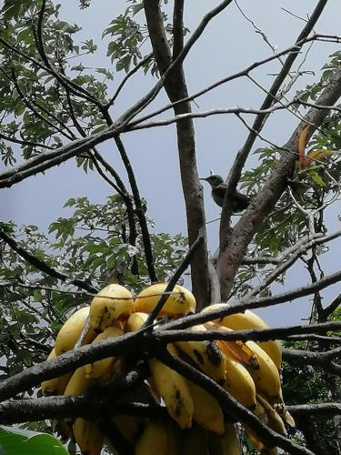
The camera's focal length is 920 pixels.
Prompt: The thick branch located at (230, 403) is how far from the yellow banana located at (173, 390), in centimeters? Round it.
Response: 9

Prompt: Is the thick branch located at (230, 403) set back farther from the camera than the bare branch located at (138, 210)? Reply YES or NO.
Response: NO.

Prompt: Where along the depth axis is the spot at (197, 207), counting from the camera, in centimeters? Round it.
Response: 226

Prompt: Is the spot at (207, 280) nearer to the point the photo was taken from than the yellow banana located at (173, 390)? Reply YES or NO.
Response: NO.

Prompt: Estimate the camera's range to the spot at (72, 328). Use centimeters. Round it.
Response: 145

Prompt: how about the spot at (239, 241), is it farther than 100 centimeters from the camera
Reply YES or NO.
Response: YES.

